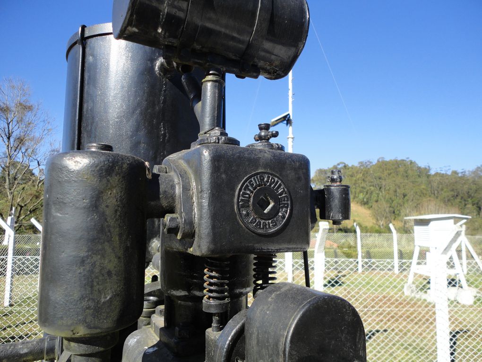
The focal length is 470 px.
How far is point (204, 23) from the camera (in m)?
0.65
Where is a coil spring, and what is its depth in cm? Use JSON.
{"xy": [216, 279], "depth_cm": 65.9}
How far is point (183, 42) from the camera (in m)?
0.66
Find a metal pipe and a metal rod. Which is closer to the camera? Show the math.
Metal pipe: at (211, 101), depth ~ 70.8 cm
Metal rod: at (80, 89), depth ~ 87.3 cm
Compare the depths: 70.8 < 87.3
Closer: metal pipe
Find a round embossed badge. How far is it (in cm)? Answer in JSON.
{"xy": [263, 202], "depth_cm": 63.9}
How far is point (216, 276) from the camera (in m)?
0.66
